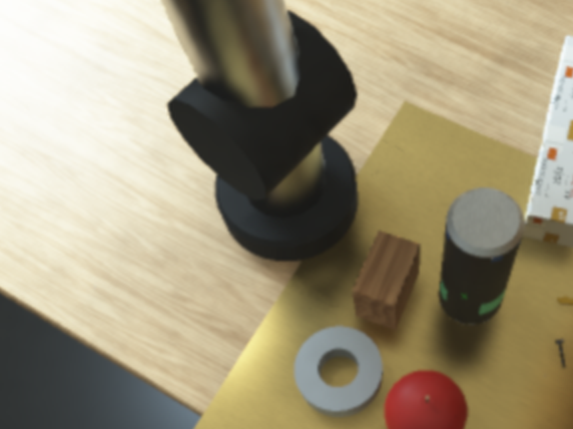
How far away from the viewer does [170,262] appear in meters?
0.671

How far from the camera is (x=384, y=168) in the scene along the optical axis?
2.257 ft

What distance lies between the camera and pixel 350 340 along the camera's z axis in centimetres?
59.3

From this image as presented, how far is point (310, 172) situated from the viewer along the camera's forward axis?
59.8cm

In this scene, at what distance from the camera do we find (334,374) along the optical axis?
600mm
